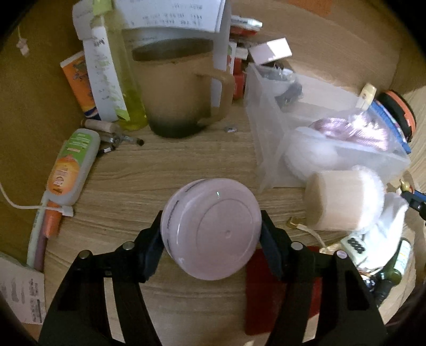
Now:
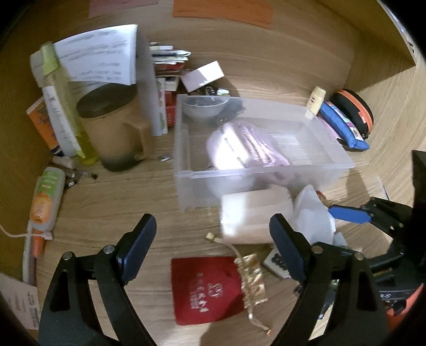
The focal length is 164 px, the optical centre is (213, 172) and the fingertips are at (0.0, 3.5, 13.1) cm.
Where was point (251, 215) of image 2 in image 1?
[352, 196]
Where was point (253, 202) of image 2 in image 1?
[351, 181]
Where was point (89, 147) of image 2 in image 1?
[136, 109]
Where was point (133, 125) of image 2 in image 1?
[213, 76]
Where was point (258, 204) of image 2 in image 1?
[356, 184]
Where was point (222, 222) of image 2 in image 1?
[324, 200]
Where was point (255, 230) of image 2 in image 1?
[353, 214]
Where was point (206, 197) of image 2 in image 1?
[287, 175]
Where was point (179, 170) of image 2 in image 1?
[284, 129]
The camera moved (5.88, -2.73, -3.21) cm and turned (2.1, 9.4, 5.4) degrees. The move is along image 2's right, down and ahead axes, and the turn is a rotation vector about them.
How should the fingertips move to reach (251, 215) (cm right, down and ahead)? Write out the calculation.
In image 1: (352, 196)
Lens distortion: too large to triangulate
Depth by eye ≈ 14.1 cm
Right of the camera ≈ 3.5 cm
Down from the camera ≈ 3.8 cm
Offset = (right, down, depth) − fingertips = (3.5, 3.8, 14.1) − (0.0, 3.5, 13.1) = (3.5, 0.3, 1.0) cm
Would the fingertips close on that exact spot? maybe
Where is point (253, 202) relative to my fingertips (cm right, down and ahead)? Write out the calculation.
In image 1: (351, 181)
Lens distortion: too large to triangulate
Depth by eye ≈ 14.8 cm
Right of the camera ≈ 3.8 cm
Down from the camera ≈ 2.8 cm
Offset = (right, down, depth) − fingertips = (3.8, 2.8, 14.8) − (0.0, 3.5, 13.1) = (3.8, -0.7, 1.7) cm
Would the fingertips close on that exact spot? no
